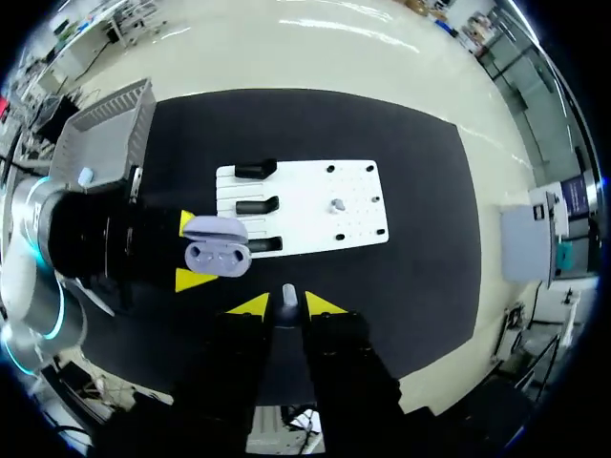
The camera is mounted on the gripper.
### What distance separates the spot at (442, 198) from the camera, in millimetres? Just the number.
378

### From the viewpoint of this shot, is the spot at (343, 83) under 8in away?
No.

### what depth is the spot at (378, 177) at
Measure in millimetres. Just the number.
358

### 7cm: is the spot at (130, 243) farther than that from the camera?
Yes.

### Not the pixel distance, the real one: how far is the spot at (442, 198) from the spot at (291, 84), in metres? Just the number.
0.43

